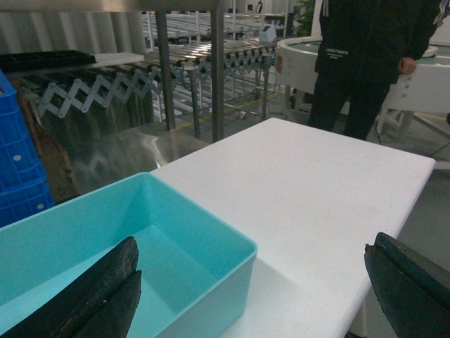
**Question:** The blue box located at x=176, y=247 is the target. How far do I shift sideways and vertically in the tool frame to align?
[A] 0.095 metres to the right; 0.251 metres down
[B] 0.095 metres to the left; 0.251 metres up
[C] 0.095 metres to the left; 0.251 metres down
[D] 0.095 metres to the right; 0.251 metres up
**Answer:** [C]

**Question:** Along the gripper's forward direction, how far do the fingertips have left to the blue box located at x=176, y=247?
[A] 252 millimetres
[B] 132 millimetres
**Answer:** [A]

